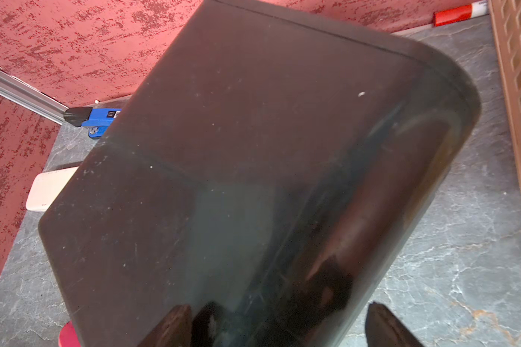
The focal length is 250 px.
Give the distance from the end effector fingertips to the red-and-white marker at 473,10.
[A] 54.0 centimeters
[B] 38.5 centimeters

B

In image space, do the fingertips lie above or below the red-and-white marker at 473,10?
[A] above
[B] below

B

